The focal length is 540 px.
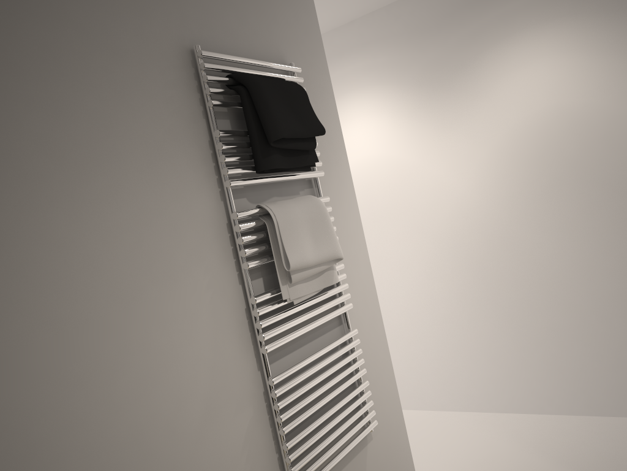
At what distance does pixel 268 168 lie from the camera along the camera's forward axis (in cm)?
153

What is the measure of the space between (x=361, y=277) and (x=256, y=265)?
63 centimetres

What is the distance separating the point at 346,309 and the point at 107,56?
1.06 meters

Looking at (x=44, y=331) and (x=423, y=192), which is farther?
(x=423, y=192)

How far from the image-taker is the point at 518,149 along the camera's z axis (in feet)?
9.78

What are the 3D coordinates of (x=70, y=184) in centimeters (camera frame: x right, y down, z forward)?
(-51, -7, 114)

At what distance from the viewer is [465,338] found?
329 centimetres

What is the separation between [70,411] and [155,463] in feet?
0.80

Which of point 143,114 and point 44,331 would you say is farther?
point 143,114

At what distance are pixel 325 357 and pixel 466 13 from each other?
2.21 metres

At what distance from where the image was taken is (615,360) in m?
2.85

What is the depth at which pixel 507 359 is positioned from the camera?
3.16 metres

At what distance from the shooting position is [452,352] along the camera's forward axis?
334cm

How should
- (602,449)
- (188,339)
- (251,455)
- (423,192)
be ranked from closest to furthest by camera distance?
(188,339) < (251,455) < (602,449) < (423,192)

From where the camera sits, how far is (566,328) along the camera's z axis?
296cm

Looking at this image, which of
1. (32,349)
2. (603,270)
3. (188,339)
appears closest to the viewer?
(32,349)

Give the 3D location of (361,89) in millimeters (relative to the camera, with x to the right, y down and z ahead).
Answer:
(307, -815, 3466)

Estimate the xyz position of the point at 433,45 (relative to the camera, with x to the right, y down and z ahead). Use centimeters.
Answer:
(70, -101, 317)

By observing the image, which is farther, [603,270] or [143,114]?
[603,270]

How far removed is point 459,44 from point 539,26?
0.43m

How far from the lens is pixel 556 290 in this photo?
9.72ft

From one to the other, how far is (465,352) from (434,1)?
6.84 feet

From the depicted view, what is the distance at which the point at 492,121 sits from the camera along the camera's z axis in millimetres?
3038
